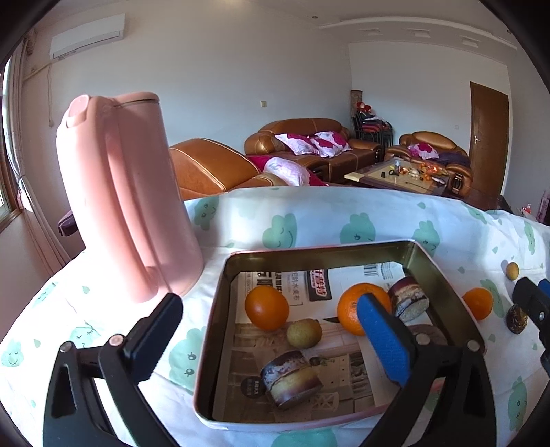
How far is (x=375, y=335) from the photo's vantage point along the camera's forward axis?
81 mm

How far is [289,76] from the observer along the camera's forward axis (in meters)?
2.497

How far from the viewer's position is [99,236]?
3.87 inches

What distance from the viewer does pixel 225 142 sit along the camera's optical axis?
2.325 metres

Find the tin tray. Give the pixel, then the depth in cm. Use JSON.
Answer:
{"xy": [220, 296], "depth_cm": 16.2}

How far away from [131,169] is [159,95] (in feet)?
7.382

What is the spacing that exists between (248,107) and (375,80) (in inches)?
118.80

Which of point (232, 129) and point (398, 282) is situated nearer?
point (398, 282)

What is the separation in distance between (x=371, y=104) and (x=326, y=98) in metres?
1.189

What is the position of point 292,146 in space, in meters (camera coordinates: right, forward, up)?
(0.261, 2.203, 0.989)

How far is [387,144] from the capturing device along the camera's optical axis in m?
3.322

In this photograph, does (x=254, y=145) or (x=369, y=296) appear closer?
(x=369, y=296)

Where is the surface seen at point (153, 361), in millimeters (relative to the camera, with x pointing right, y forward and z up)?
(-47, 66, -52)

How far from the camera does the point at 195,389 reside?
0.289 feet

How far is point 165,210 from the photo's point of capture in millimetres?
189

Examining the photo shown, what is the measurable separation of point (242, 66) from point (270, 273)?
2.840m

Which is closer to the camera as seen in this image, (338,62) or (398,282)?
(398,282)

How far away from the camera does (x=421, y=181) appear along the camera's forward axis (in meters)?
1.427
